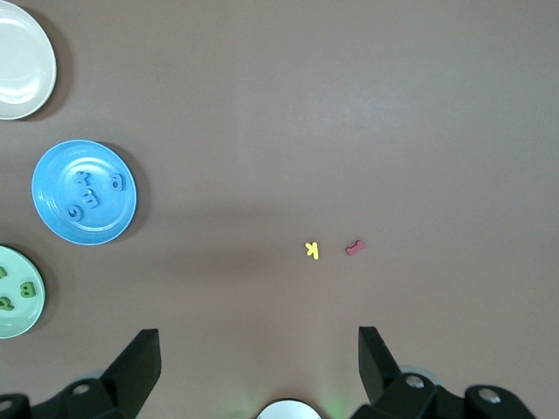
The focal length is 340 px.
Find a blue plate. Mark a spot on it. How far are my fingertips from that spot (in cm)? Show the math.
Where the fingertips would meet: at (259, 333), depth ~ 16.4 cm
Blue plate: at (82, 185), depth ~ 63.9 cm
Forward = object depth - fingertip depth = 63.9 - 16.4 = 47.5 cm
Right of the fingertips ~ -36.8 cm
Down from the fingertips ~ -10.8 cm
Distance = sqrt(forward**2 + right**2 + down**2) = sqrt(47.5**2 + (-36.8)**2 + (-10.8)**2) = 61.1 cm
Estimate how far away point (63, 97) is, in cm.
62.1
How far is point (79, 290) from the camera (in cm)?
68.7
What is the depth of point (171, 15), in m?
0.589
